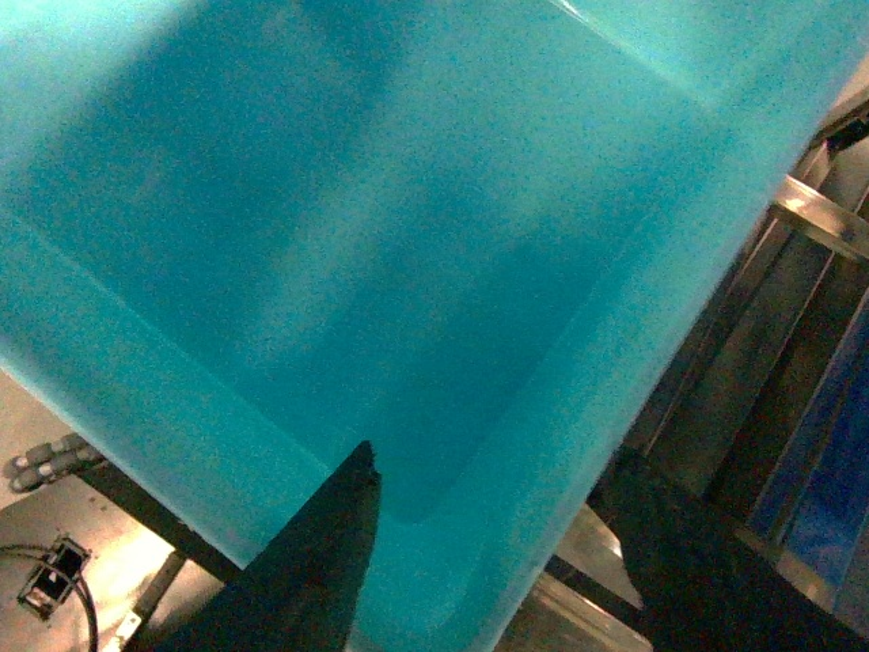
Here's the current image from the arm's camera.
[request] What side-to-side motion aligns the claw with the turquoise bin at x=432, y=230?
[reply] Maybe 0.015 m left.
[request] How much approach distance remains between the fingertips and the turquoise bin at x=432, y=230?
[reply] 0.108 m.
[request] Please report the up or down distance, in the wrist camera image, between the gripper's pointing line and the turquoise bin at x=432, y=230.
[reply] Target offset 0.006 m up.
